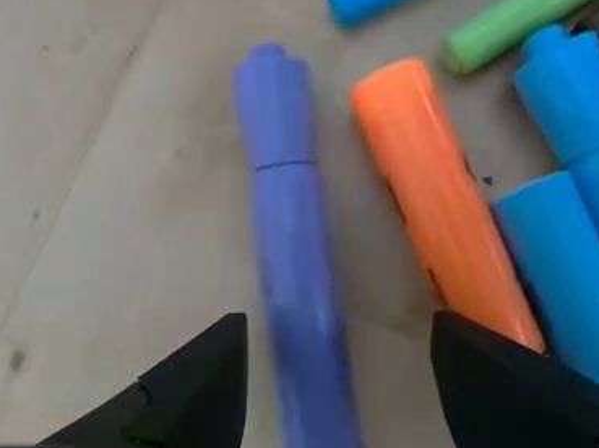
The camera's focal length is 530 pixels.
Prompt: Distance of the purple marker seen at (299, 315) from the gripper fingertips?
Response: 0.8 centimeters

